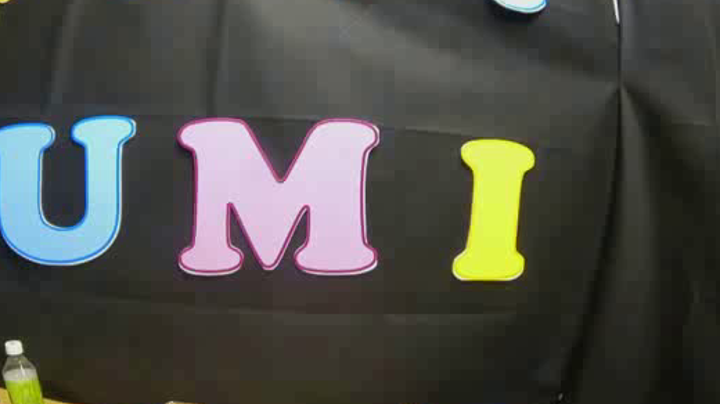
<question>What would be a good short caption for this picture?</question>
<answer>Colourful cut-out letters on a dark backdrop</answer>
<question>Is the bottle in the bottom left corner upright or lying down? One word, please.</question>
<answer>Upright</answer>
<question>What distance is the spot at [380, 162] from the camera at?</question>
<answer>Roughly 81.8 centimetres.</answer>
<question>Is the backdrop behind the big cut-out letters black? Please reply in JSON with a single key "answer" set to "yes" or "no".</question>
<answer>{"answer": "yes"}</answer>
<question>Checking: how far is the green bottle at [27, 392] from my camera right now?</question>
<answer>The depth is 52.3 centimetres.</answer>
